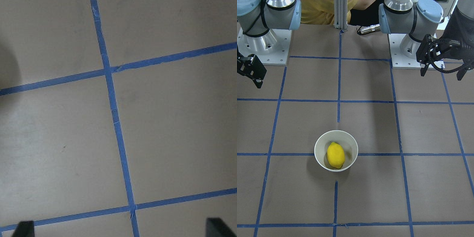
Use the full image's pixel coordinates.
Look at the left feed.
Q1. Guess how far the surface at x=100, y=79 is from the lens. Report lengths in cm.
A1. 44.6

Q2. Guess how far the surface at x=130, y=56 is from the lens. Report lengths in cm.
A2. 44.1

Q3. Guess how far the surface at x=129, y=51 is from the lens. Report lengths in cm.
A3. 44.0

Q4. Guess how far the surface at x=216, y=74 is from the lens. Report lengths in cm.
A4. 45.2

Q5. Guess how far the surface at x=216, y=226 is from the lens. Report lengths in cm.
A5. 13.6

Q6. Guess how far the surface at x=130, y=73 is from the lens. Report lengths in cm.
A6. 44.6

